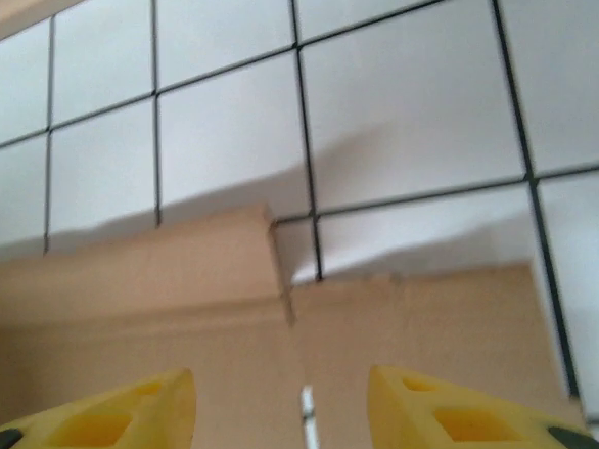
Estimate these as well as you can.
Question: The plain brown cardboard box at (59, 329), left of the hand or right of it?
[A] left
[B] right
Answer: [A] left

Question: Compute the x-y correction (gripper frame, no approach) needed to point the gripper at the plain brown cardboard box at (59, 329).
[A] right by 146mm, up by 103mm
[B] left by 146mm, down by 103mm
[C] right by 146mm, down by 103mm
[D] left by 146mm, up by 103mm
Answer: [B] left by 146mm, down by 103mm

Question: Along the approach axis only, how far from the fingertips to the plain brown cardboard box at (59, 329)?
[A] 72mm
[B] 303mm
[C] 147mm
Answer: [C] 147mm

